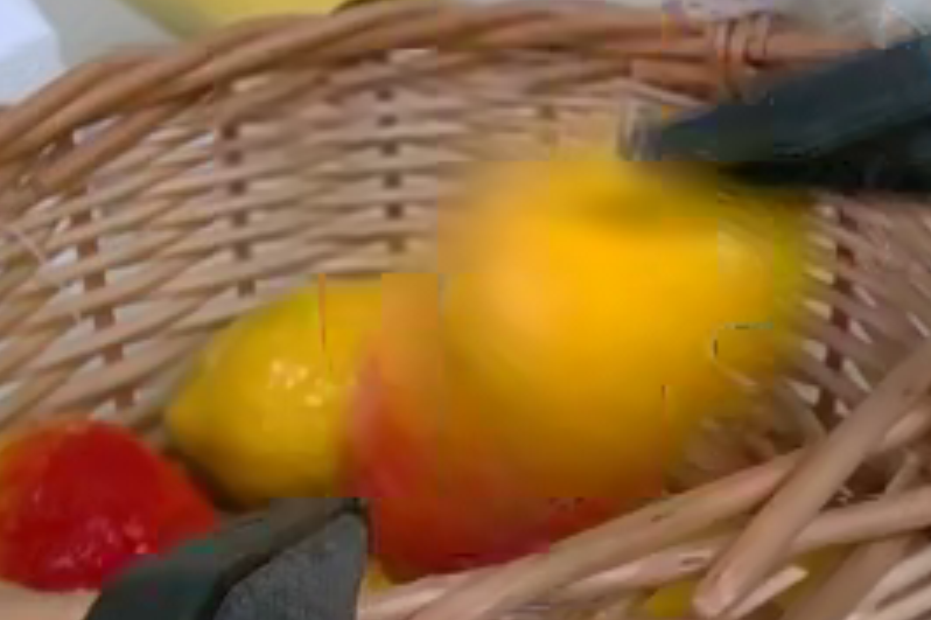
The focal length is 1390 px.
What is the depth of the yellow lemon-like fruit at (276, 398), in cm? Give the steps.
Real span ≈ 4.7 cm
Edges: (233, 496), (328, 281)
Apparent span = √((328 - 233)² + (496 - 281)²) = 235 px
Distance from the camera = focal length · real span / apparent span = 1390 · 4.7 / 235 = 27.8 cm
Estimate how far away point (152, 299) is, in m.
0.284
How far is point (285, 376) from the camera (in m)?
0.272
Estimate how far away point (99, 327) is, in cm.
27.6
